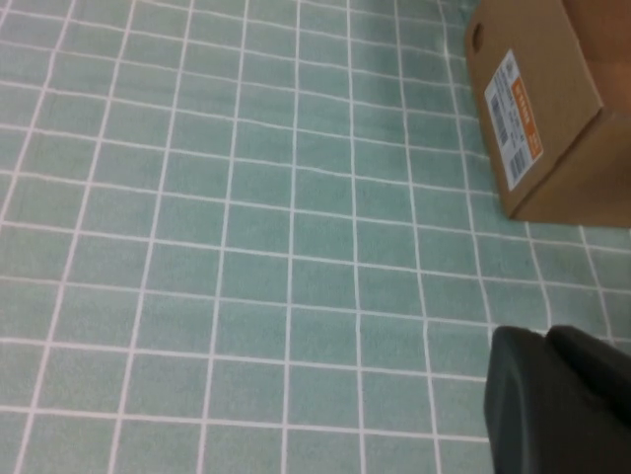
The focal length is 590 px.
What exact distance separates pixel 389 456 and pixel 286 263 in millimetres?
142

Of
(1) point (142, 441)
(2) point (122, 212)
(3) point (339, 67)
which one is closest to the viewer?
(1) point (142, 441)

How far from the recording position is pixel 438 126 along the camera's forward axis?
0.511 m

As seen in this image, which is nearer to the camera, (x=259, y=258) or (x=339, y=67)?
(x=259, y=258)

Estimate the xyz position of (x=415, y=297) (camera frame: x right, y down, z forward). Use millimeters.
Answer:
(73, 37, 420)

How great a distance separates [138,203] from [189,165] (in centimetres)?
5.0

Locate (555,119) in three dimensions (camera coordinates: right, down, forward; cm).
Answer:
(16.8, -8.6, 41.3)

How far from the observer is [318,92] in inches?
19.89

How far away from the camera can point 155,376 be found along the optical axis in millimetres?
358

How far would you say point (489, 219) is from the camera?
469 millimetres

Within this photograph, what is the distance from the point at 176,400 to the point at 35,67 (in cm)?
28.4

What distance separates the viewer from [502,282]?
44.1 cm

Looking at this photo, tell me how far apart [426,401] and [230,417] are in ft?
0.410

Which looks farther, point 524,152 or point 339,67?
point 339,67

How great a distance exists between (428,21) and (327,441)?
0.417 metres

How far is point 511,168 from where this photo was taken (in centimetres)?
46.7

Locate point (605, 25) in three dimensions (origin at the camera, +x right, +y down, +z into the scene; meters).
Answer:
(0.278, -0.208, 0.567)

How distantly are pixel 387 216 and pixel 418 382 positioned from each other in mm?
129

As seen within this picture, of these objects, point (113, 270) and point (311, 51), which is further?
point (311, 51)

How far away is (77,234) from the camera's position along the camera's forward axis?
0.395 metres

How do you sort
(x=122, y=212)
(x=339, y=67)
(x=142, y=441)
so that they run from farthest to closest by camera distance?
(x=339, y=67)
(x=122, y=212)
(x=142, y=441)

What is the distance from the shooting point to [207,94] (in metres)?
0.480

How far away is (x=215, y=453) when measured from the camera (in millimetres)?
342
